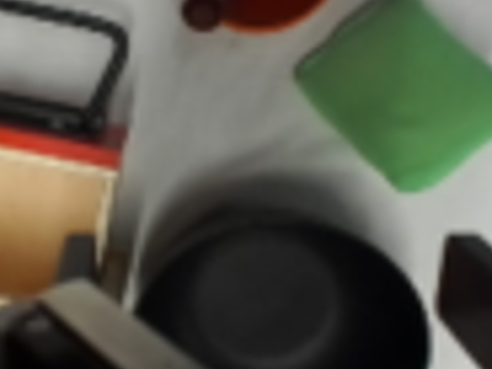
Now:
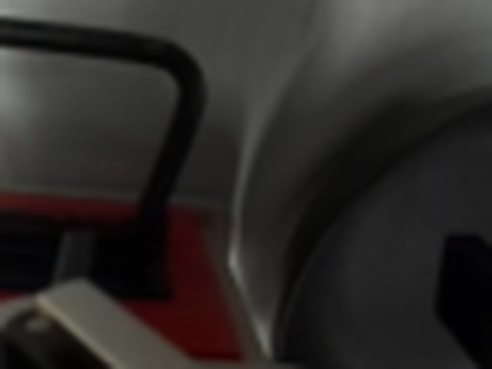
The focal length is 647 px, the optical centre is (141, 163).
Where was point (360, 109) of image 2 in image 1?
[208, 205]
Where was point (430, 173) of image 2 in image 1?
[247, 244]
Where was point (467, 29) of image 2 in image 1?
[268, 168]
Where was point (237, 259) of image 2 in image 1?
[136, 280]
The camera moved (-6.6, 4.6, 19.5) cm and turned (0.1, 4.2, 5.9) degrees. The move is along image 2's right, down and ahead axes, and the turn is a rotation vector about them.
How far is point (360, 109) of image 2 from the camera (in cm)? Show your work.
Same point in image 1: (208, 205)
Lens distortion: small
Corrected for the turn = (208, 205) rotated by (-0.1, -4.2, -5.9) degrees = (164, 201)
Disparity in x = 164 - 360 = -196 px
Pixels from centre = 164 - 141 = 23 px
Depth = (focal length * move right - pixels from centre * move ahead) / disparity = (647 * (-6.6) - 23 * 19.5) / (-196) = (-4270.2 - 448.5) / (-196) = -4718.7 / (-196) = 24.1 cm
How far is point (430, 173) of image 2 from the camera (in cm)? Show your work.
Same point in image 1: (247, 244)
Lens distortion: small
Corrected for the turn = (247, 244) rotated by (-0.1, -4.2, -5.9) degrees = (207, 236)
Disparity in x = 207 - 430 = -223 px
Pixels from centre = 207 - 141 = 66 px
Depth = (focal length * move right - pixels from centre * move ahead) / disparity = (647 * (-6.6) - 66 * 19.5) / (-223) = (-4270.2 - 1287) / (-223) = -5557.2 / (-223) = 24.9 cm
